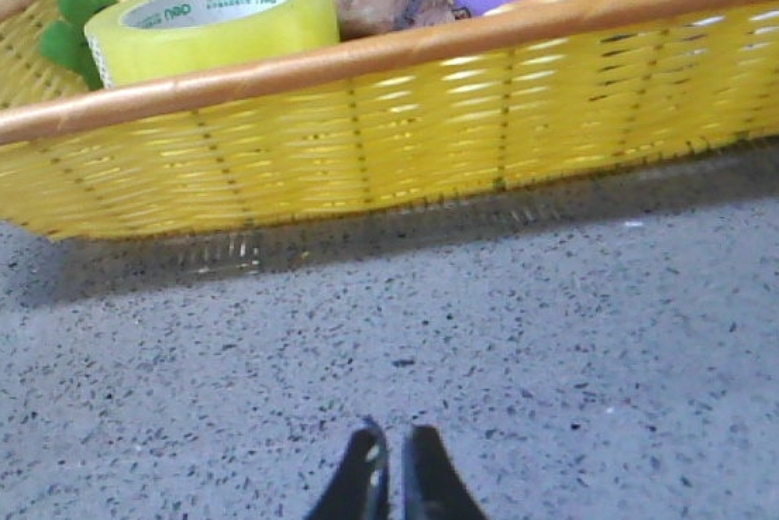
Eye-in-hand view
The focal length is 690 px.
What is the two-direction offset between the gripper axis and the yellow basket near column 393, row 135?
It's 0.4 cm right and 4.0 cm up.
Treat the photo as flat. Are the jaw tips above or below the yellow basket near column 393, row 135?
The jaw tips appear below the yellow basket near column 393, row 135 in the photo.
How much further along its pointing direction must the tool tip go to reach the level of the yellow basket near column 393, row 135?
12.1 cm from the fingertips.
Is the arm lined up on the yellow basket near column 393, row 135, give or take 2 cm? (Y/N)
N
